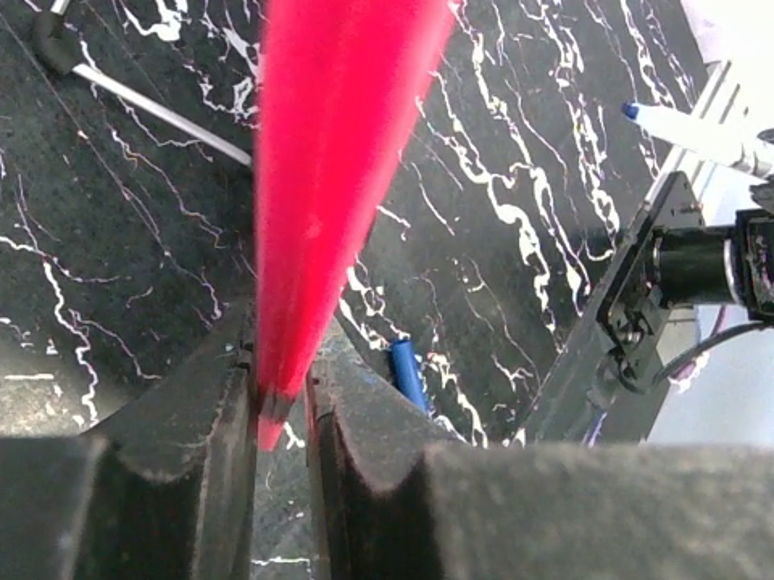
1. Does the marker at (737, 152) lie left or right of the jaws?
Right.
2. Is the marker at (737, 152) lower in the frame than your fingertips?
No.
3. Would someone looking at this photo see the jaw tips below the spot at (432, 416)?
No.
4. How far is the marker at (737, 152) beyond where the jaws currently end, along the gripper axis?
56 mm.
